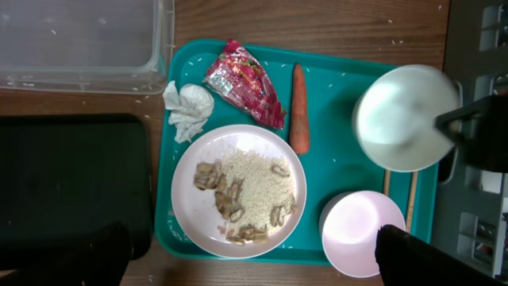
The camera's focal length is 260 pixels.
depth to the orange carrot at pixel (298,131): 14.0 inches.
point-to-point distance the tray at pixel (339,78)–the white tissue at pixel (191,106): 8.7 inches.
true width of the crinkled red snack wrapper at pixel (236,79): 2.4 inches.
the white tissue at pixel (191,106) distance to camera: 13.1 inches.
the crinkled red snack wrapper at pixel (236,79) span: 4.2 inches.
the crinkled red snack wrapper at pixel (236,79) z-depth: 13.9 inches.
